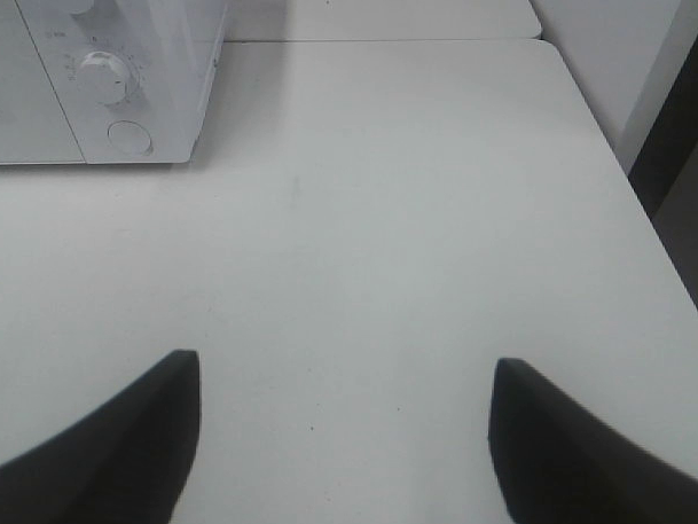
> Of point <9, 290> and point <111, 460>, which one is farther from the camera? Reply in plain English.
Comparing how far point <111, 460> and point <9, 290> are from the camera, the farther is point <9, 290>.
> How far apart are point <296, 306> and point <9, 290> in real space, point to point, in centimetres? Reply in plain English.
The real-world distance between point <296, 306> and point <9, 290> is approximately 21.9 cm.
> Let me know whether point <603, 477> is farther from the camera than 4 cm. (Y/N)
Y.
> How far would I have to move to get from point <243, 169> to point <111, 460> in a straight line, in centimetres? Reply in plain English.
Measured in 3D, the distance from point <243, 169> to point <111, 460> is 47.2 cm.
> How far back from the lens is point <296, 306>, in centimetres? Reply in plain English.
Along the camera's viewing axis, point <296, 306> is 42.7 cm out.
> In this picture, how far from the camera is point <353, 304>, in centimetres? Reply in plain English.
The camera is separated from point <353, 304> by 42.8 cm.
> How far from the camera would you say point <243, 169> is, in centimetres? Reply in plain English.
The distance between the camera and point <243, 169> comes out to 52.9 cm.
